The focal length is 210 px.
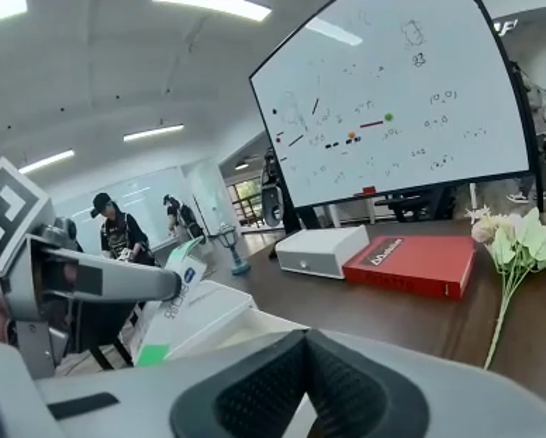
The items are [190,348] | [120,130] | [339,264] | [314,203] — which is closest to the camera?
[190,348]

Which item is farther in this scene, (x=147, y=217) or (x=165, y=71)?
(x=147, y=217)

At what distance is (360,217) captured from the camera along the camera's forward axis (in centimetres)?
306.1

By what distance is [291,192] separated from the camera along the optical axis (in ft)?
4.299

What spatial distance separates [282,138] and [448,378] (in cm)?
128.3

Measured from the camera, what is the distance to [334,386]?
75mm

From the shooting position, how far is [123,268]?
0.458 feet

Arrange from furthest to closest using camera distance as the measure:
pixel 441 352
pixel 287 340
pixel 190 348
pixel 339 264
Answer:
pixel 339 264 → pixel 190 348 → pixel 441 352 → pixel 287 340

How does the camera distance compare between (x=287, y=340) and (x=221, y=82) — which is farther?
(x=221, y=82)

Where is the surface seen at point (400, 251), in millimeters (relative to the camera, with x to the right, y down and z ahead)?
(278, 70, 411)

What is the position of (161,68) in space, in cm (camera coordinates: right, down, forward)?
(-196.5, -254.5, 307.9)

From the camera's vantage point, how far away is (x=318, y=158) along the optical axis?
1.061m

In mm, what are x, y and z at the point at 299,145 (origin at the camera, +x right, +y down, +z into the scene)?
(137, -404, 1133)

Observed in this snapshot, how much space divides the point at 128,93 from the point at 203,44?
5.212ft

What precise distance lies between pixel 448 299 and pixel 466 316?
50mm

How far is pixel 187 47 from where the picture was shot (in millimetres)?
2868

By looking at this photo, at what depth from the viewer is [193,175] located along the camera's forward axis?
4997 mm

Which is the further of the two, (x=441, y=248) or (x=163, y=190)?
(x=163, y=190)

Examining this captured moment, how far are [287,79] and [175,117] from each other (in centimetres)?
438.1

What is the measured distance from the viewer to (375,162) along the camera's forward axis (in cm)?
82.8

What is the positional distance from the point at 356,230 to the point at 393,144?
1.563 feet

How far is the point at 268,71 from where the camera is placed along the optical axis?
3.653 feet

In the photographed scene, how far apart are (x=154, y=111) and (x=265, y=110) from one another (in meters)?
3.976
